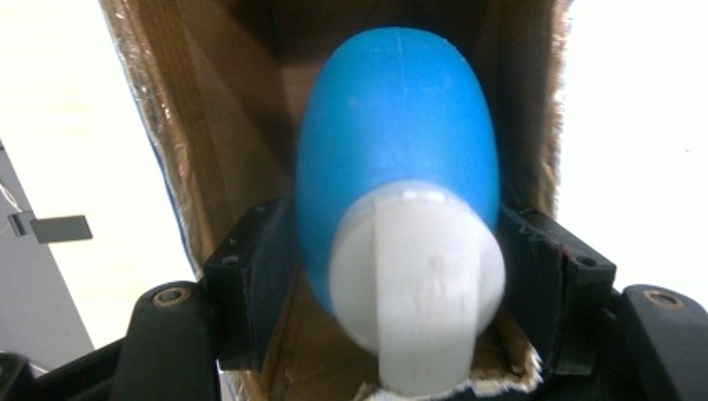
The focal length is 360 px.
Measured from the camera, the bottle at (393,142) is 7.1 cm away.
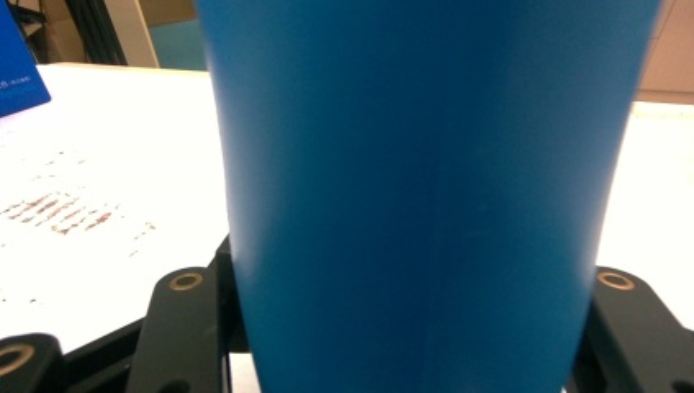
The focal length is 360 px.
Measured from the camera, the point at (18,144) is 29.8 cm away.
